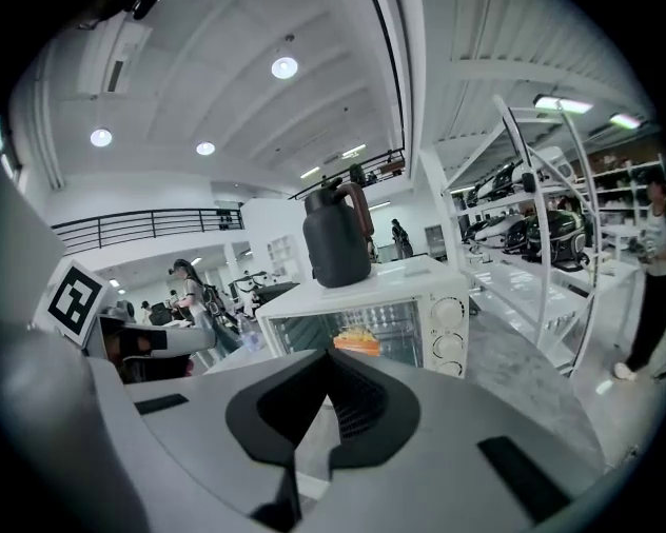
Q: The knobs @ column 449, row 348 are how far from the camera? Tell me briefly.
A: 0.21 metres or so.
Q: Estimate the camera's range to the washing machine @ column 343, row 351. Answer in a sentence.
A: I don't see any washing machine in this image.
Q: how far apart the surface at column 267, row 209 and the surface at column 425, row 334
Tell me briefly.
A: Around 5.14 metres, point to point.
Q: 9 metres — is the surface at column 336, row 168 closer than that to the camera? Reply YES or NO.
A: YES
